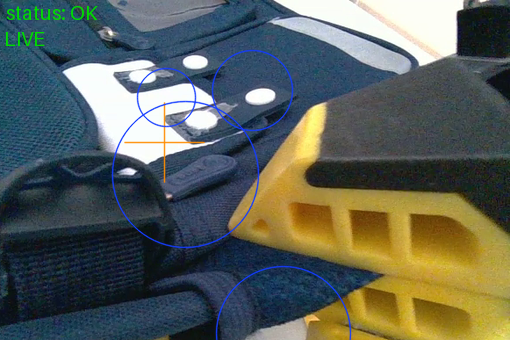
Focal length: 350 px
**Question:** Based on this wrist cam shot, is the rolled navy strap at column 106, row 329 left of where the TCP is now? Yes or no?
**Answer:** Yes.

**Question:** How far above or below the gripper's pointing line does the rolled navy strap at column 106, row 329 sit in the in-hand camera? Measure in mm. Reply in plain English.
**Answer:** Relative to where the jaws point in the wrist view, the rolled navy strap at column 106, row 329 is 25 mm up.

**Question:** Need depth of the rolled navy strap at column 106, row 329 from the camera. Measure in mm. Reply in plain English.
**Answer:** From the lens, the rolled navy strap at column 106, row 329 is about 63 mm away.

